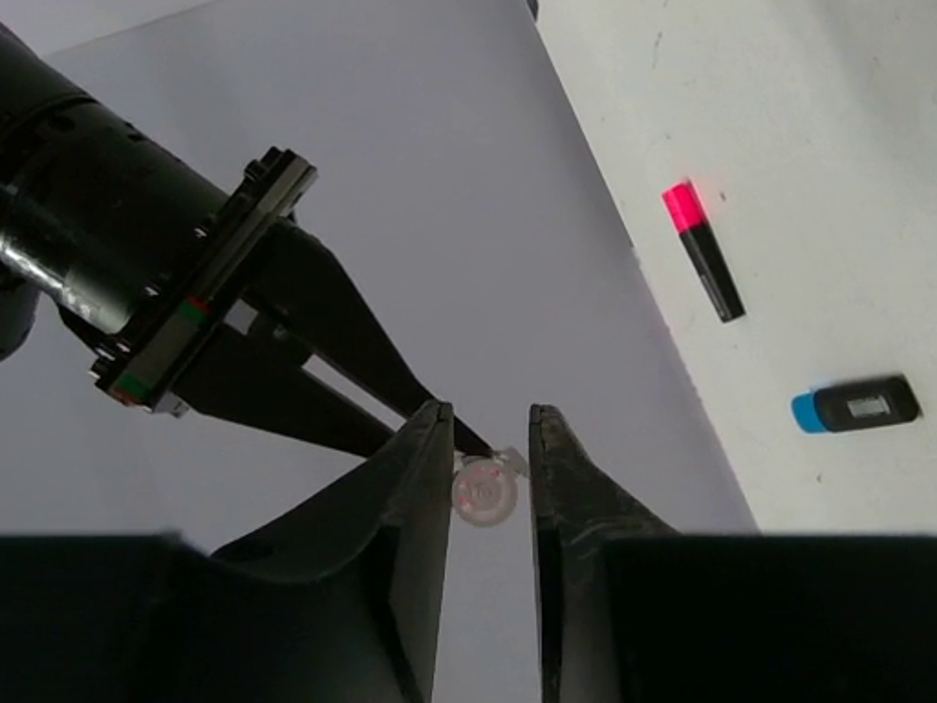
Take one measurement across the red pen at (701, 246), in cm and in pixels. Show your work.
True size ≈ 10.2 cm
Edges: (675, 187), (733, 318)
Size in pixels = sqrt((733 - 675)^2 + (318 - 187)^2) = 143 px
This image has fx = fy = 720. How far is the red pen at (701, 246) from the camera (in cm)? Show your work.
Distance from the camera = focal length * true size / size in pixels = 720 * 10.2 / 143 = 51.4 cm
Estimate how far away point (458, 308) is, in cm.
71.3
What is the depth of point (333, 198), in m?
0.72
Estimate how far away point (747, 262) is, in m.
0.48
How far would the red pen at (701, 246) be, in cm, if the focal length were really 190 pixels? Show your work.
Distance from the camera = focal length * true size / size in pixels = 190 * 10.2 / 143 = 13.6 cm
